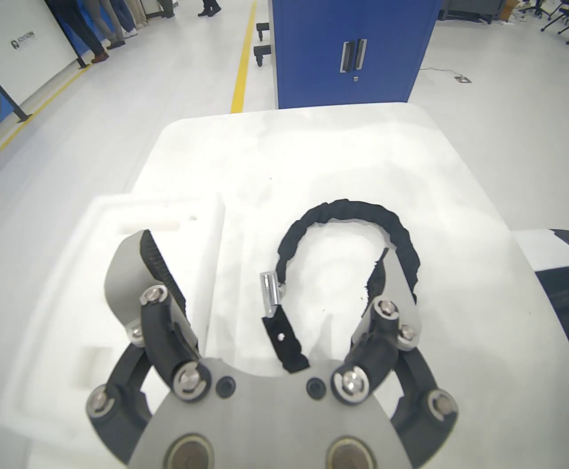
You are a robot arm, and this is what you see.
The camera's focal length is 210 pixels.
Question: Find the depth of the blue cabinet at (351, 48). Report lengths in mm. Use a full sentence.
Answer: Seen from the camera, the blue cabinet at (351, 48) lies at a depth of 804 mm.

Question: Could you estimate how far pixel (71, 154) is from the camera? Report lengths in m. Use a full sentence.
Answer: Relative to the camera, pixel (71, 154) sits at a depth of 1.604 m.

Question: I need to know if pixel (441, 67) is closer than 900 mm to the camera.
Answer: No

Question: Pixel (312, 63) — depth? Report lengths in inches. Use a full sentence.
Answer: Seen from the camera, pixel (312, 63) lies at a depth of 33.4 in.

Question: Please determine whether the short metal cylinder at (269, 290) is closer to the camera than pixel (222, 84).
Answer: Yes

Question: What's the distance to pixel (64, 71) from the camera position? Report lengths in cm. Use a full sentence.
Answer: Pixel (64, 71) has a depth from the camera of 262.3 cm.

